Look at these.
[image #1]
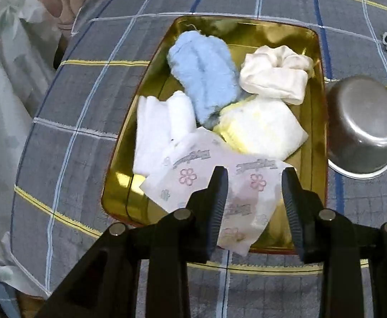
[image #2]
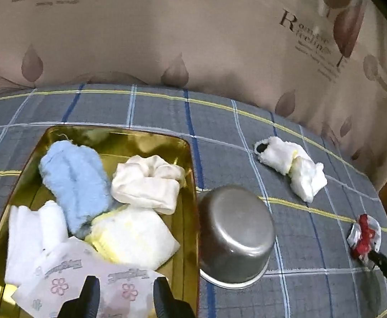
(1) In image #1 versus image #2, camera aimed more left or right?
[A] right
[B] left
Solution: B
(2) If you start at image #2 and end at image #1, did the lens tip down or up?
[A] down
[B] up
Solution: A
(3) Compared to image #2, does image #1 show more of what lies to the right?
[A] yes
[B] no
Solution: B
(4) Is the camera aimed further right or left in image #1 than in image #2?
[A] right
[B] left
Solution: B
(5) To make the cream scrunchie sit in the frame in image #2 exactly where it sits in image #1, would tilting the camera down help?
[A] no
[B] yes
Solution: B
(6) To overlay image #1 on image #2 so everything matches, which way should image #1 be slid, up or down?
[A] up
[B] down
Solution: B
